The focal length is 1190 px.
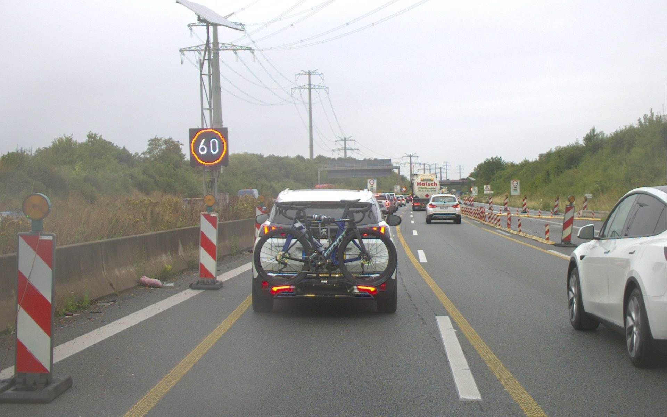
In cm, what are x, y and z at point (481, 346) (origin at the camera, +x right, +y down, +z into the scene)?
(149, 141, 1185)

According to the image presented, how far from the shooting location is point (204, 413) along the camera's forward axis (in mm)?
8173

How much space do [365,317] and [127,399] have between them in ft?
16.6

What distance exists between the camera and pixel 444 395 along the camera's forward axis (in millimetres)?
9065

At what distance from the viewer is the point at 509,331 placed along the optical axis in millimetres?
13145

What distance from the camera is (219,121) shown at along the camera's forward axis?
115ft

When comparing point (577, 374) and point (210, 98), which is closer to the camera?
point (577, 374)

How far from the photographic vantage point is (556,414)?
825 centimetres

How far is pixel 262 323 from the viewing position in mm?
13793

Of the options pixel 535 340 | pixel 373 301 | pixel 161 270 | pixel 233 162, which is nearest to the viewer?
pixel 535 340

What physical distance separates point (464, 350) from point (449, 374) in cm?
159

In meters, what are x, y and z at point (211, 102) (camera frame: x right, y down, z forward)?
(-3.51, -2.96, 34.77)

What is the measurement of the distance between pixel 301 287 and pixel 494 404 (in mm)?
5191

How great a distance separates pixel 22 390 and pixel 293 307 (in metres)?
5.16

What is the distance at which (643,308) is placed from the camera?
10503mm

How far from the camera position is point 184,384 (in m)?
9.47

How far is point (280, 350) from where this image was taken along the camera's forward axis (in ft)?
37.8

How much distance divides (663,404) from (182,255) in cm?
1455

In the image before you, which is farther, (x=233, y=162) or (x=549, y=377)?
(x=233, y=162)

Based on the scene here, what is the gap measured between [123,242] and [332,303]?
4.88m

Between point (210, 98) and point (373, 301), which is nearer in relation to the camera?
point (373, 301)

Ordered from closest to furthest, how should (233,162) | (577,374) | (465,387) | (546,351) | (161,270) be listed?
(465,387) → (577,374) → (546,351) → (161,270) → (233,162)

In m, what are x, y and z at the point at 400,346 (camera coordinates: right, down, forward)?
(0.70, 1.42, 11.94)
